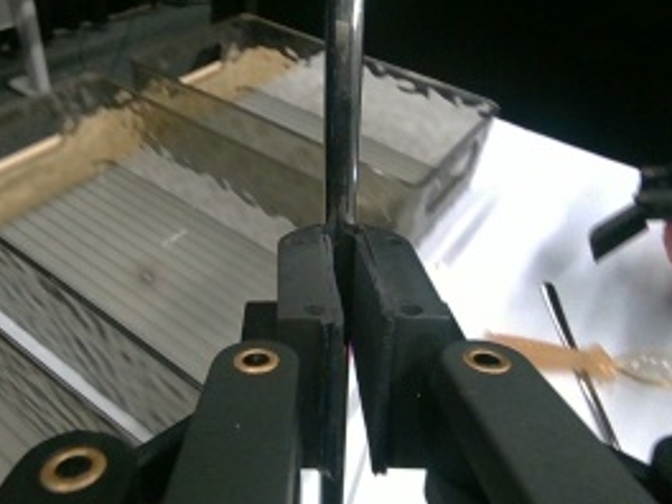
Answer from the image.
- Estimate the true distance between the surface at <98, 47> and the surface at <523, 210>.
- ~207.9 centimetres.
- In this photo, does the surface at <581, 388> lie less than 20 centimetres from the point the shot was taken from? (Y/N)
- N.
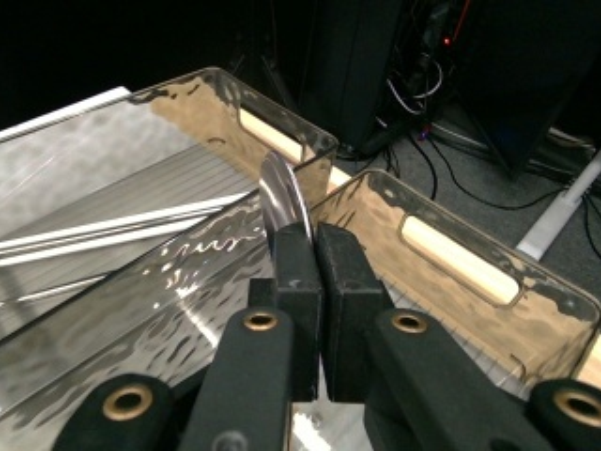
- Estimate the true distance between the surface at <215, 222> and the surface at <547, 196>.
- ~153.4 centimetres.
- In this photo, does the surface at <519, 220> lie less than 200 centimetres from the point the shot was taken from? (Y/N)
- Y.
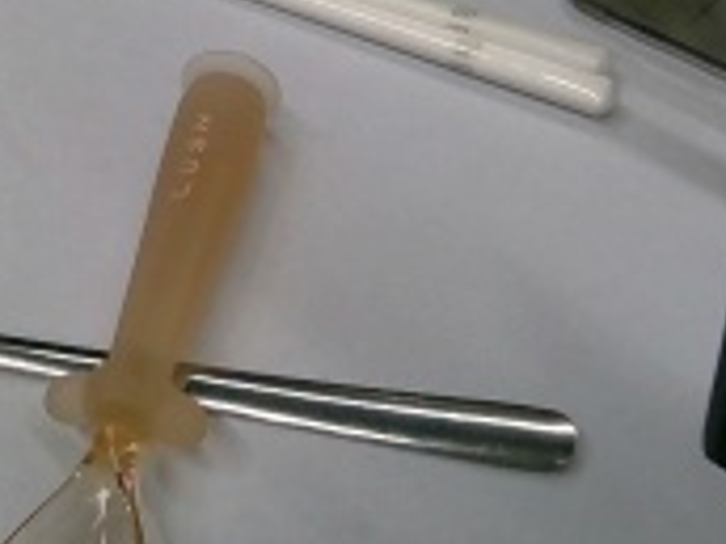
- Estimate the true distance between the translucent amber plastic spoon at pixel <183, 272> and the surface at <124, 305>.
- ~1.2 centimetres.
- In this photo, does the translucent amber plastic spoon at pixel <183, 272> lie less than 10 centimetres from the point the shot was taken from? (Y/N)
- N.
